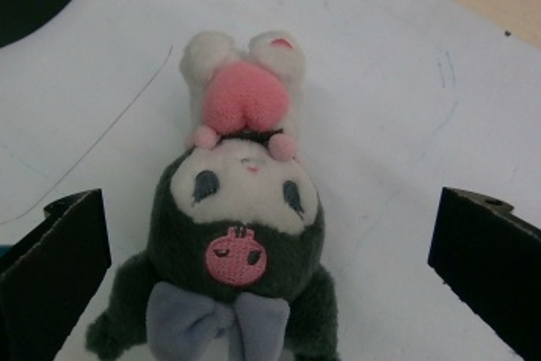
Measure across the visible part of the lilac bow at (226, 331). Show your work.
Physical size: about 4.3 cm
Endpoints: (148, 319), (283, 340)
Size in pixels = sqrt((283 - 148)^2 + (340 - 319)^2) = 137 px
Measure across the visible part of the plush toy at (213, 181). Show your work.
Physical size: about 10.3 cm
Endpoints: (213, 33), (213, 338)
Size in pixels = 338 - 33 = 305 px
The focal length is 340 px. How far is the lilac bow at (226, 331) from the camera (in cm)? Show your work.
Distance from the camera = focal length * physical size / size in pixels = 340 * 4.3 / 137 = 10.7 cm
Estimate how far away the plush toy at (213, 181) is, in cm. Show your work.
Distance from the camera = focal length * physical size / size in pixels = 340 * 10.3 / 305 = 11.5 cm
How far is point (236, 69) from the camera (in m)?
0.115
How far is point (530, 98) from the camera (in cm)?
16.0
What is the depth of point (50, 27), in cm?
18.8
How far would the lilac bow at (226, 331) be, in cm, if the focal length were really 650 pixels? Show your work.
Distance from the camera = focal length * physical size / size in pixels = 650 * 4.3 / 137 = 20.4 cm
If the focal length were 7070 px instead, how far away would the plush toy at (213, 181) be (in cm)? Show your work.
Distance from the camera = focal length * physical size / size in pixels = 7070 * 10.3 / 305 = 238.8 cm
